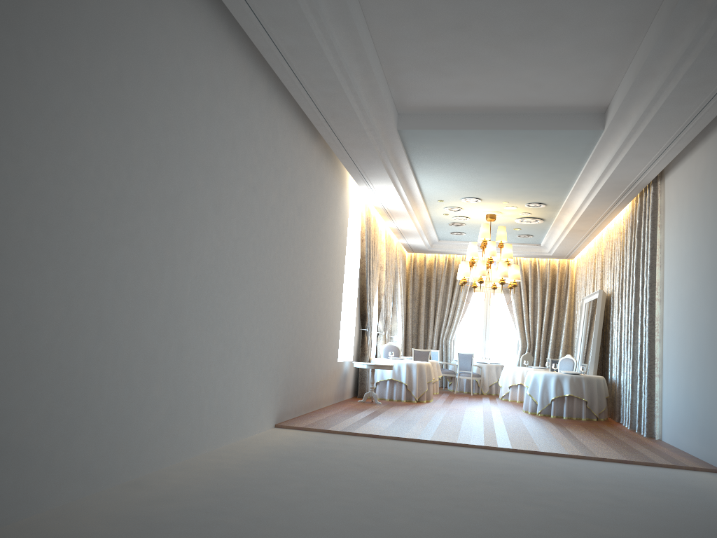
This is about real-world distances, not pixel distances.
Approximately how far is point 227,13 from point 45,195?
3.24 m

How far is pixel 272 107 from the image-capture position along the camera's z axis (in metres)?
7.52

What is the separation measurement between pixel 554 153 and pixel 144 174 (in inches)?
273

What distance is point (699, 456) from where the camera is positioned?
25.8ft

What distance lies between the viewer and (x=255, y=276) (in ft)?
23.7

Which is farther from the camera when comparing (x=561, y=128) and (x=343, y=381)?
(x=343, y=381)

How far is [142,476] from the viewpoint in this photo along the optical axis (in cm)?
497

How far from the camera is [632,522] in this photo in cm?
462

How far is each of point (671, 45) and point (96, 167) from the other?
5.42 meters

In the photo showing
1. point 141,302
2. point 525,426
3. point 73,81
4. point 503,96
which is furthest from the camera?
point 525,426

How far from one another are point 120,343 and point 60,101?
175 centimetres

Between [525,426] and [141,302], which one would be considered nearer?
[141,302]

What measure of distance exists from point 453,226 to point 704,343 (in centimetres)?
873

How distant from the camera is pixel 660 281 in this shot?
9967 millimetres

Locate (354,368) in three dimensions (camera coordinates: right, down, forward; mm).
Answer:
(-82, 2119, 13190)

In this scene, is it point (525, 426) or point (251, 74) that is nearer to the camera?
point (251, 74)

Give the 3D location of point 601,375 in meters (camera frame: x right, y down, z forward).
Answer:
(5.34, 2.34, 13.63)

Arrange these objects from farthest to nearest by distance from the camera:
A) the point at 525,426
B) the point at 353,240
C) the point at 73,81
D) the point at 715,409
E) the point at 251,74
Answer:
the point at 353,240 > the point at 525,426 > the point at 715,409 > the point at 251,74 > the point at 73,81

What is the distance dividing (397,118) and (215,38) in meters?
3.82

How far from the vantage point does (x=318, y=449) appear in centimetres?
677

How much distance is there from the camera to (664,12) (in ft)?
19.1

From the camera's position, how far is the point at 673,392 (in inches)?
355

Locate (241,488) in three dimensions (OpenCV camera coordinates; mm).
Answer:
(-906, 1696, 4797)
